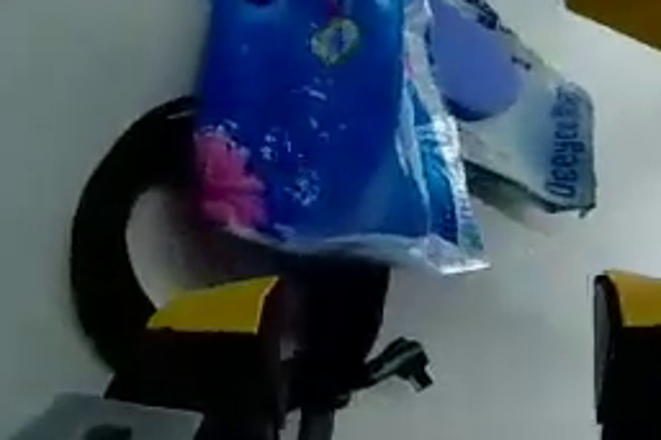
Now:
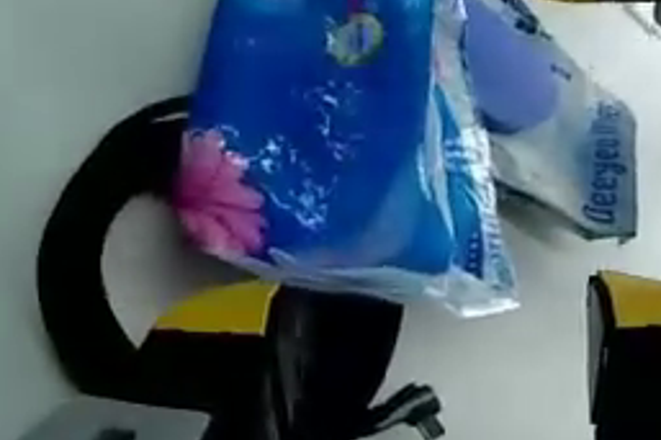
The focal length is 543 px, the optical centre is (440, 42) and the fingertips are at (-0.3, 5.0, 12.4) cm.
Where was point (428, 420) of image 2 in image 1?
[417, 372]
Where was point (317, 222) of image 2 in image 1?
[312, 200]
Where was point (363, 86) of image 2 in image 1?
[345, 81]
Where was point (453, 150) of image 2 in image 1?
[426, 134]
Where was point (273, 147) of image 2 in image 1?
[271, 138]
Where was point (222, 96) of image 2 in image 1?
[222, 95]
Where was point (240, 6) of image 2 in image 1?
[232, 15]
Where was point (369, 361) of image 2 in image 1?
[363, 319]
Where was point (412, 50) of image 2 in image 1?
[387, 49]
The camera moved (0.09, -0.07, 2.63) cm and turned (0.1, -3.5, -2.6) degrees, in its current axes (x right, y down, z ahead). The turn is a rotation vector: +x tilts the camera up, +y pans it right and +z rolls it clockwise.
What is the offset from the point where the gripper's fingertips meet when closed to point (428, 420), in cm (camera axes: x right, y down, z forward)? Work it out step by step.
Same point in image 1: (417, 372)
Lens distortion: too large to triangulate
Depth ≈ 13.4 cm
Right of the camera ≈ -0.4 cm
Down from the camera ≈ 11.3 cm
From the fingertips = (right, down, depth) - fingertips = (-0.4, 11.3, 13.4) - (-0.3, 5.0, 12.4) = (-0.1, 6.3, 1.0) cm
Is that point where the fingertips would close? no
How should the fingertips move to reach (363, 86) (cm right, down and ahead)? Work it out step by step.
Same point in image 1: (345, 81)
Lens distortion: small
Corrected for the turn = (345, 81) rotated by (-0.1, 3.5, 2.6) degrees = (377, 78)
Disparity in x = 377 - 363 = 14 px
Pixels from centre = 377 - 440 = -63 px
Depth = (focal length · move right - pixels from centre · move ahead) / disparity = (543 · 0.09 - (-63) · 2.63) / 14 = (48.87 - (-165.69)) / 14 = 214.56 / 14 = 15.3 cm
Right of the camera = (x - centre x) · depth / focal length = (363 - 440) · 15.3 / 543 = -2.2 cm
Down from the camera = (y - centre y) · depth / focal length = (86 - 42) · 15.3 / 543 = 1.2 cm
From the fingertips = (right, down, depth) - fingertips = (-2.2, 1.2, 15.3) - (-0.3, 5.0, 12.4) = (-1.9, -3.8, 2.9) cm
Is that point where the fingertips would close? no
